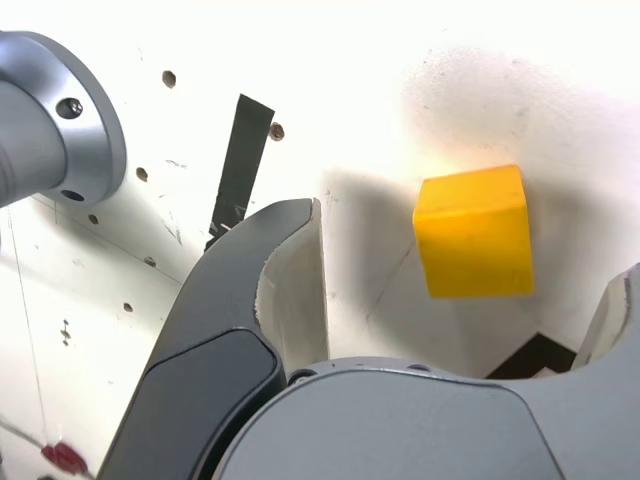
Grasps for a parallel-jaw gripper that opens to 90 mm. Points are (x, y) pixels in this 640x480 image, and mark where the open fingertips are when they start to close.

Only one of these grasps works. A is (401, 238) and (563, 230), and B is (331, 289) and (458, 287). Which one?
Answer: A

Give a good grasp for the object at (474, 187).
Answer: [[405, 228], [555, 212]]

